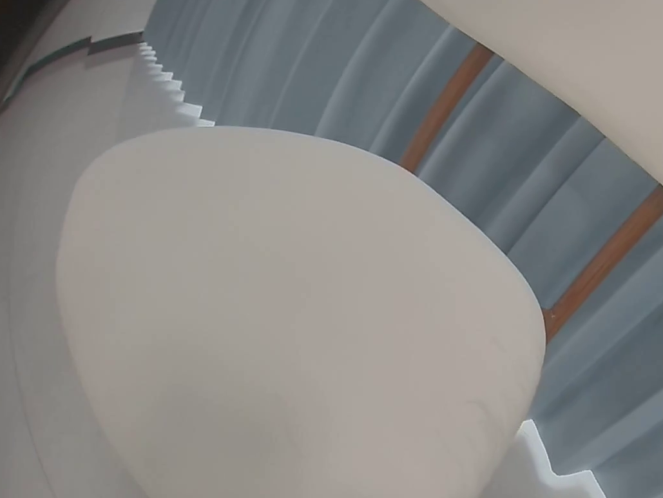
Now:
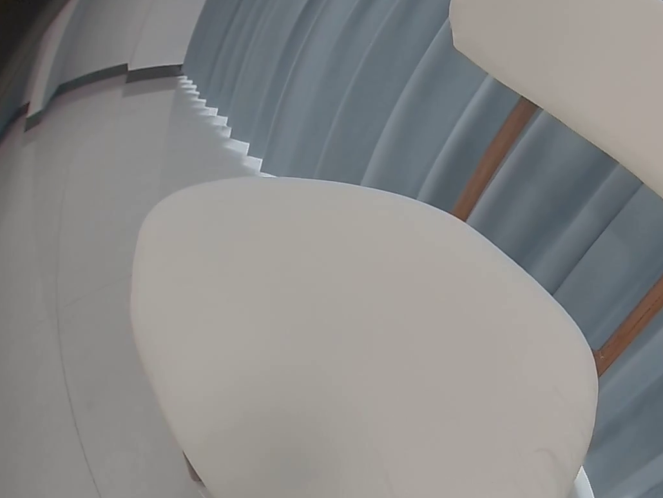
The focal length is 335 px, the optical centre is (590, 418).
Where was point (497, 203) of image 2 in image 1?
[451, 156]
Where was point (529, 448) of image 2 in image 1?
[459, 400]
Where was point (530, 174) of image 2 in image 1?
[486, 127]
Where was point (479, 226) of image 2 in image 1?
[430, 180]
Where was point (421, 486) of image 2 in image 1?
[331, 440]
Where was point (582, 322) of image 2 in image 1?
[534, 280]
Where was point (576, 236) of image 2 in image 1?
[533, 192]
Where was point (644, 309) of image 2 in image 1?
[599, 266]
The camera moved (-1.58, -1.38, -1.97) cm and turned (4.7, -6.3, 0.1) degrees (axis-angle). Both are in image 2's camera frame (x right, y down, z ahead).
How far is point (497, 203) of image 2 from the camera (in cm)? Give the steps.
Same point in image 1: (451, 156)
Lens distortion: too large to triangulate
Estimated depth ≈ 53.8 cm
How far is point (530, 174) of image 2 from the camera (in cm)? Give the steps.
Same point in image 1: (486, 127)
Lens distortion: too large to triangulate
Estimated depth ≈ 49.9 cm
